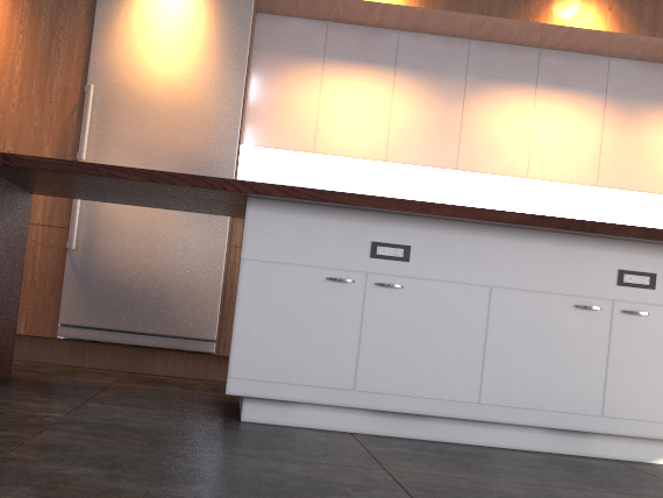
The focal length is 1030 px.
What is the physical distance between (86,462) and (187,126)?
12.2ft

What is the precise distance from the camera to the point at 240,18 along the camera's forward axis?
248 inches

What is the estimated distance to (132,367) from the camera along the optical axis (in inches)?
245

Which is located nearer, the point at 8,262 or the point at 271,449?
the point at 271,449

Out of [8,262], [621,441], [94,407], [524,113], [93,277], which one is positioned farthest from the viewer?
[524,113]

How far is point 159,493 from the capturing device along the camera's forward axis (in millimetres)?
2416

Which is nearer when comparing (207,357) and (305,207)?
(305,207)

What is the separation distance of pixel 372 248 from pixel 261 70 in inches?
118

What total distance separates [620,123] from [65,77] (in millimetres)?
3696

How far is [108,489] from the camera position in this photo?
7.87 feet

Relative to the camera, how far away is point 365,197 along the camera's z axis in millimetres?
4106

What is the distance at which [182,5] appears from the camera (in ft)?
20.5

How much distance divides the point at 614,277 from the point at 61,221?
338 centimetres

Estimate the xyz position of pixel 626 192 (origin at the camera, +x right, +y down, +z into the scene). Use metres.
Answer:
(2.03, -0.39, 7.19)

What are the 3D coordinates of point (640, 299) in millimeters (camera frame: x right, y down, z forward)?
(1279, 211, 4313)

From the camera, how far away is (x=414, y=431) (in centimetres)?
425

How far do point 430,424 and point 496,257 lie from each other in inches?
29.0

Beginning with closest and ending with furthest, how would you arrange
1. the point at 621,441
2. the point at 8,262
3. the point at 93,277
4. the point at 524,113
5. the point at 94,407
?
1. the point at 94,407
2. the point at 621,441
3. the point at 8,262
4. the point at 93,277
5. the point at 524,113

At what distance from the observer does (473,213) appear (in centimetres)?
415

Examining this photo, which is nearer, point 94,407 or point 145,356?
point 94,407

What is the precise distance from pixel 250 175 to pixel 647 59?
2.81 m

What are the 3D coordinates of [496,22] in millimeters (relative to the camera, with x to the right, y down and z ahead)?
(1043, -1438, 6629)

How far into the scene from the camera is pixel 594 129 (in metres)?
7.10
